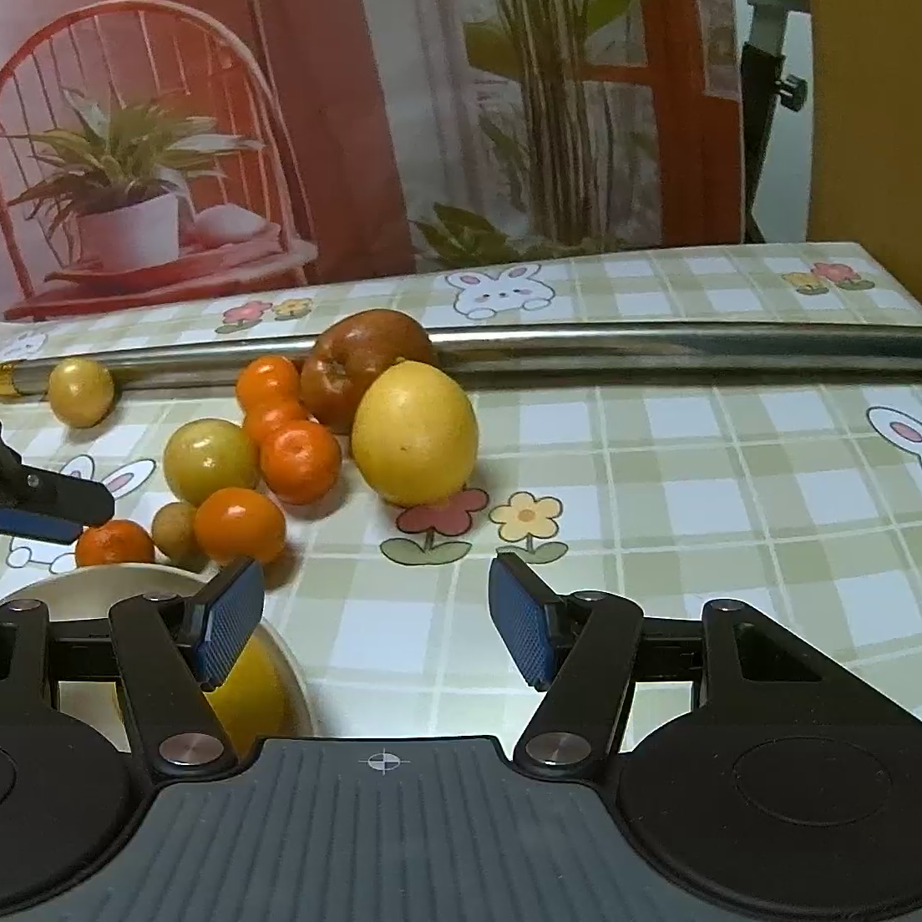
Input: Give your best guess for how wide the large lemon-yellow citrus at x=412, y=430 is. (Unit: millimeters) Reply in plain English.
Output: To grasp the large lemon-yellow citrus at x=412, y=430, the gripper must open about 54 millimeters.
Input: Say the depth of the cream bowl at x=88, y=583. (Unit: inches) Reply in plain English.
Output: The cream bowl at x=88, y=583 has a depth from the camera of 9.6 inches.
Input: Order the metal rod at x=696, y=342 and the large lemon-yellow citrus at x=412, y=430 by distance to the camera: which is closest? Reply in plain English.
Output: The metal rod at x=696, y=342 and the large lemon-yellow citrus at x=412, y=430 differ in depth, and the closer of them is the large lemon-yellow citrus.
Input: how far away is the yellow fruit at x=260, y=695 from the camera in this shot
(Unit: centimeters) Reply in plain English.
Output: The range from the camera to the yellow fruit at x=260, y=695 is 17.3 centimeters.
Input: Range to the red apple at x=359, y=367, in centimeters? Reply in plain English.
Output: The estimated depth of the red apple at x=359, y=367 from the camera is 29.4 centimeters.
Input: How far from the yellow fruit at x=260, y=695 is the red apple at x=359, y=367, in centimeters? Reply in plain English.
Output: A straight line from the red apple at x=359, y=367 to the yellow fruit at x=260, y=695 would be 16.4 centimeters long.
